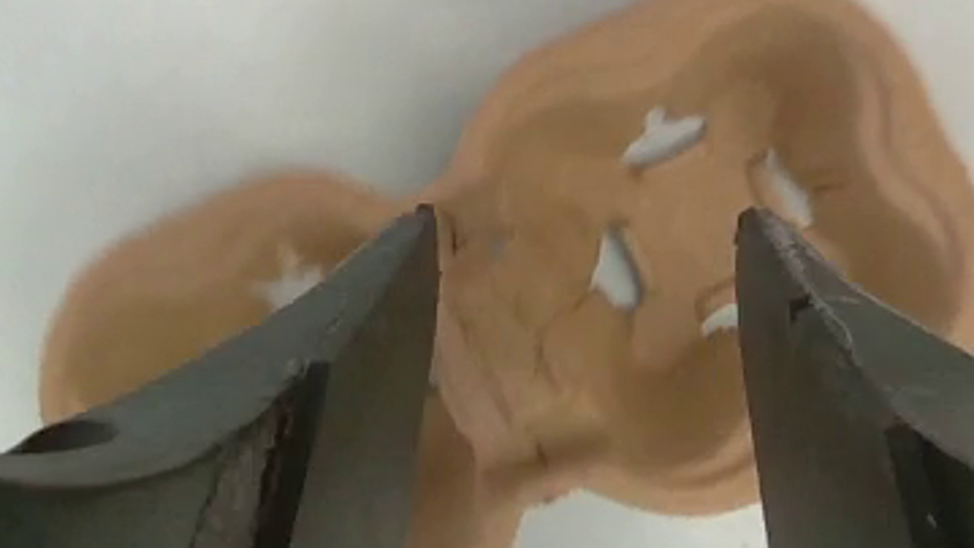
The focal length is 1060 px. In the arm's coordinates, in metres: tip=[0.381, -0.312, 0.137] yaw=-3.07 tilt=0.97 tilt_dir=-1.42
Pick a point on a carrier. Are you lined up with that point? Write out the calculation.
Carrier: pixel (709, 245)
Spot straight below the gripper: (645, 225)
Offset right in the image ≈ 0.017 m
Offset up in the image ≈ -0.005 m
Image right, in the arm's axes = (cos(yaw), sin(yaw)) = (cos(-3.07), sin(-3.07)) = (-0.997, -0.072)
Image up, in the arm's axes = (-sin(yaw), cos(yaw)) = (0.072, -0.997)
Move = offset right * image right + offset up * image up = 0.017 * (-0.997, -0.072) + (-0.005) * (0.072, -0.997) = (-0.017, 0.004) m
Target = tip + move = (0.381, -0.312) + (-0.017, 0.004) = (0.364, -0.308) m
Distance to move = sqrt((-0.017)^2 + 0.004^2) = 0.017 m
Lined up (within 0.02 m)? 0.017 < 0.02, so yes
